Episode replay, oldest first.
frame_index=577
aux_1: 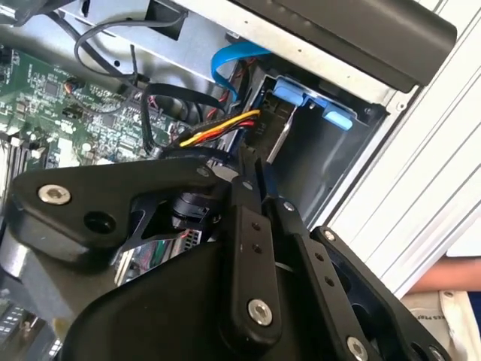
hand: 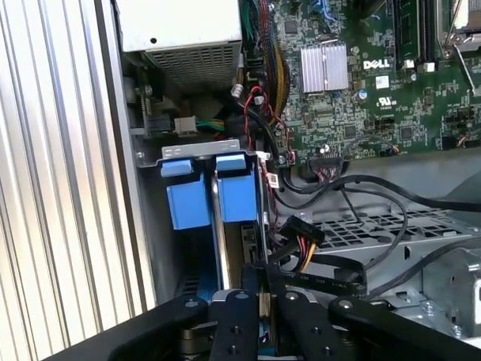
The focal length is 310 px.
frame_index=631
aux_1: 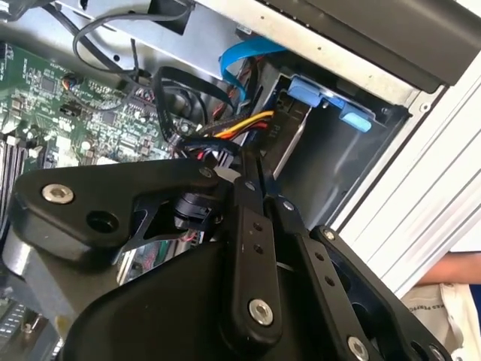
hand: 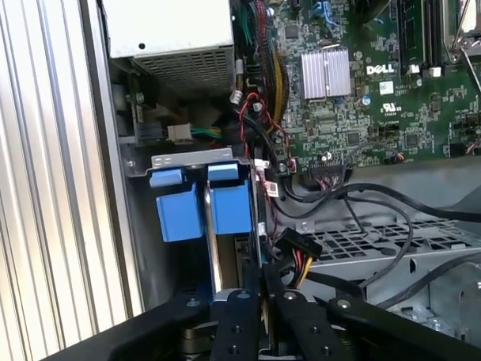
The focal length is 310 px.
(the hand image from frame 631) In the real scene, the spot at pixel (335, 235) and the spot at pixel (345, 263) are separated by 7.2 cm, point to point.
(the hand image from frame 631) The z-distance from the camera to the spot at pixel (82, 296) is 34.1 cm.
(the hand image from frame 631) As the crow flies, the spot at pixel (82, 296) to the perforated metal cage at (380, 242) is 31.3 cm.
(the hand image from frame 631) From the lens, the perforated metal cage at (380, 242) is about 27.0 cm away.
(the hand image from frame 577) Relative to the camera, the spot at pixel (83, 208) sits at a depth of 33.6 cm.
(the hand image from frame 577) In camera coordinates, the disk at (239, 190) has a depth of 18.0 cm.
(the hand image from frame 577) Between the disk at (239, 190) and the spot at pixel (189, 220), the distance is 3.4 cm.
